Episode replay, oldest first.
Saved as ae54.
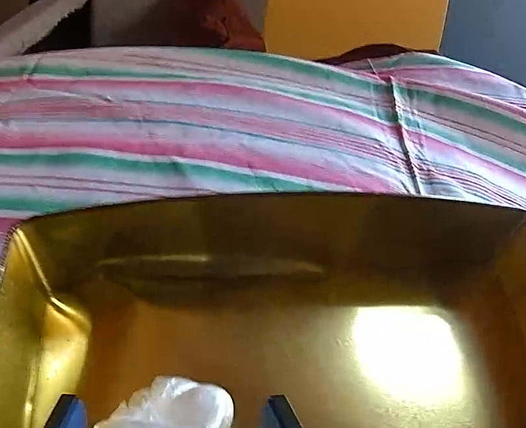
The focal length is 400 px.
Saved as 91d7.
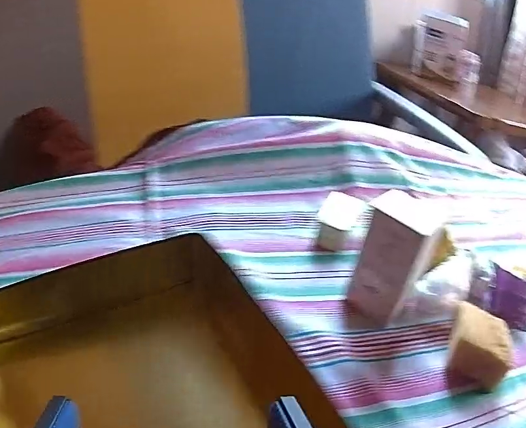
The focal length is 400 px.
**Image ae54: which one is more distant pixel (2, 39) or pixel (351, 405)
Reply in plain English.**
Pixel (2, 39), by depth.

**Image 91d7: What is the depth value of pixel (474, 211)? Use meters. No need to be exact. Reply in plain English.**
Close to 0.54 m.

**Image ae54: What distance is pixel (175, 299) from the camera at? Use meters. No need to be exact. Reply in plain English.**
Close to 0.18 m.

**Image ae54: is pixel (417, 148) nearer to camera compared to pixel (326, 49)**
yes

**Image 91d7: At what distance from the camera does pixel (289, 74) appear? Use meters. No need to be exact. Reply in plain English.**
It's about 0.99 m away.

